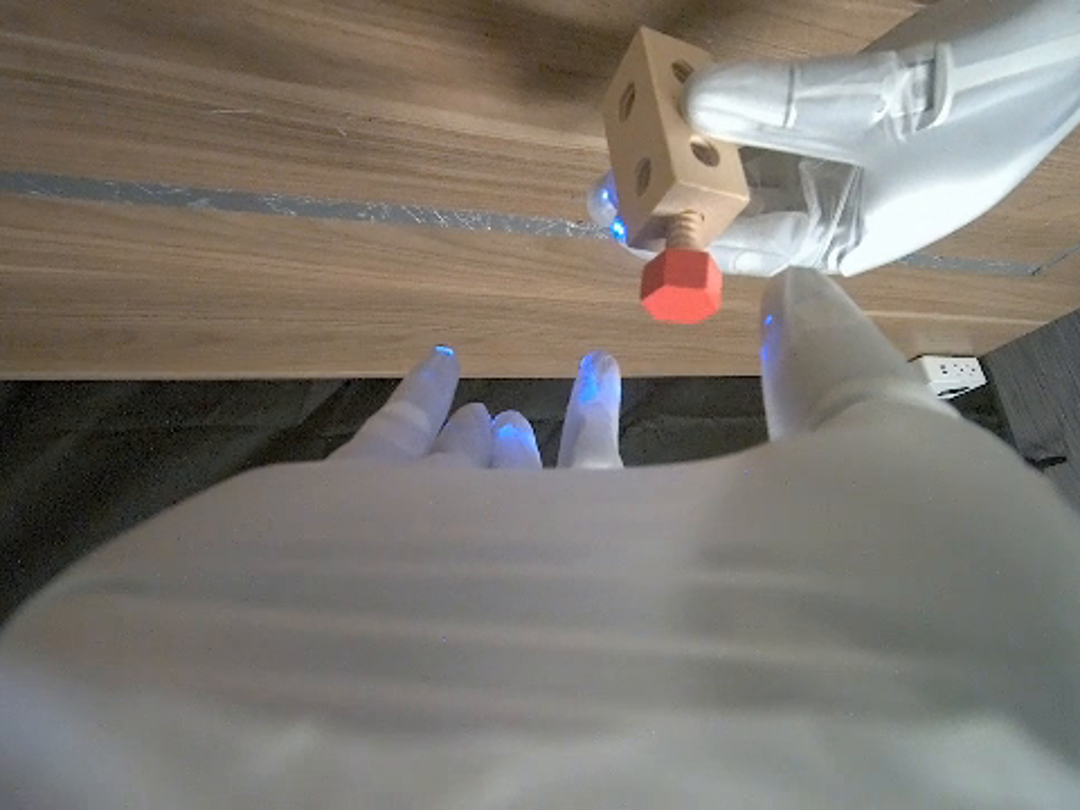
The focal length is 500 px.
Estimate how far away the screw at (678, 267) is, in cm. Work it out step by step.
True size ~ 2.1 cm
Edges: (646, 267), (716, 267)
Apparent size = 716 - 646 = 70 px
Distance from the camera = focal length * true size / apparent size = 500 * 2.1 / 70 = 15.0 cm
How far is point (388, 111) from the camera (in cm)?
29.2
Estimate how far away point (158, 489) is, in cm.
48.5
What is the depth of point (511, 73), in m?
0.285
